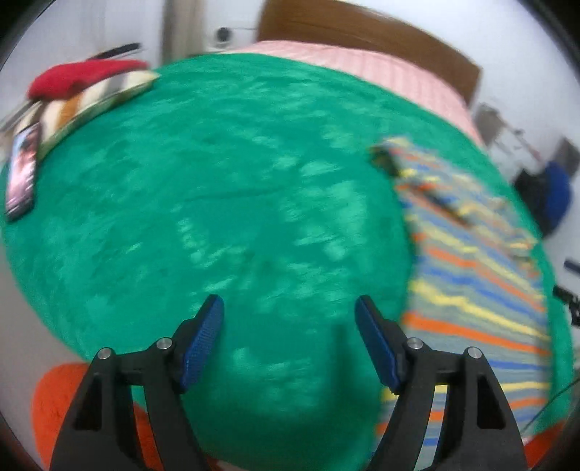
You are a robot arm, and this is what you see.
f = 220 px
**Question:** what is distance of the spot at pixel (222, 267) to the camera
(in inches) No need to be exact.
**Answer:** Around 6 in.

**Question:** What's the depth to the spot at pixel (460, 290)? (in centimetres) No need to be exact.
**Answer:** I'd estimate 16 cm.

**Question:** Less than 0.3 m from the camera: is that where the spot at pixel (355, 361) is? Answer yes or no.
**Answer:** Yes

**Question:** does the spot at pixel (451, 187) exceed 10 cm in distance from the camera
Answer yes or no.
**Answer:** Yes

